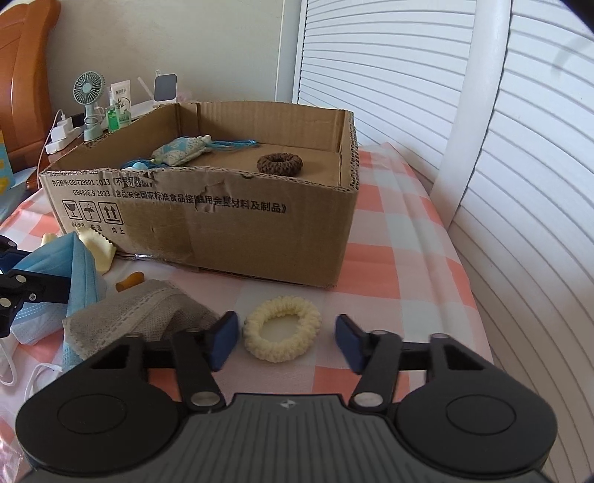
Is it the case that the cream scrunchie near x=282, y=334 is closer to the camera than point x=217, y=78?
yep

Is it the case that point x=323, y=366 is closer to the camera than the small green fan near x=89, y=93?
yep

Is it the case that point x=296, y=174 is closer to the camera than point x=248, y=252?
nope

Is it the case that point x=185, y=268 is closer to the camera than point x=104, y=376?
nope

How far is point x=493, y=128 from where the picture was taken? Reply in plain English.
The camera is 20.9 centimetres from point x=493, y=128.

how far apart the small green fan near x=89, y=93 and point x=296, y=174
Reply in plain English.
Approximately 73.7 centimetres.

What's the distance between point x=323, y=366 and the cream scrunchie near x=282, y=334? Reply in plain English.
Approximately 3.1 centimetres.

